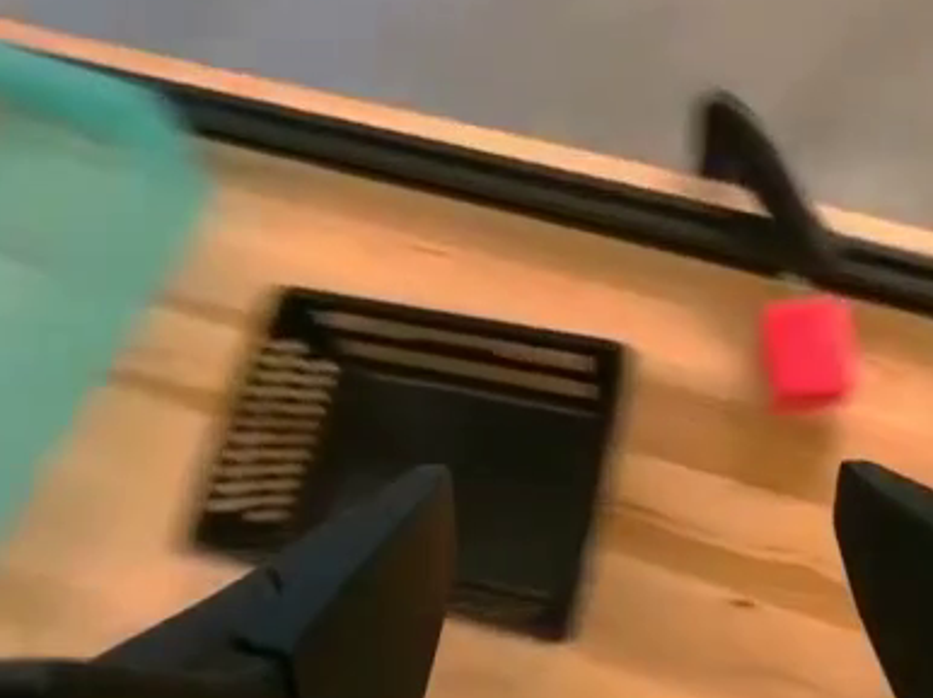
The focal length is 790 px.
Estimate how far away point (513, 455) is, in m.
0.344
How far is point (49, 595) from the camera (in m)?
0.342
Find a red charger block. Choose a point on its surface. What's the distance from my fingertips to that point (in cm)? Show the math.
Where the fingertips would meet: at (661, 491), depth ≈ 10.9 cm
Red charger block: at (808, 329), depth ≈ 32.1 cm
Ahead = object depth - fingertip depth = 32.1 - 10.9 = 21.2 cm
Right of the fingertips ≈ 8.1 cm
Down from the fingertips ≈ -3.0 cm
Straight-line distance = √(ahead² + right² + down²) = √(21.2² + 8.1² + (-3.0)²) = 22.9 cm
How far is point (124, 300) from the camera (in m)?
0.385
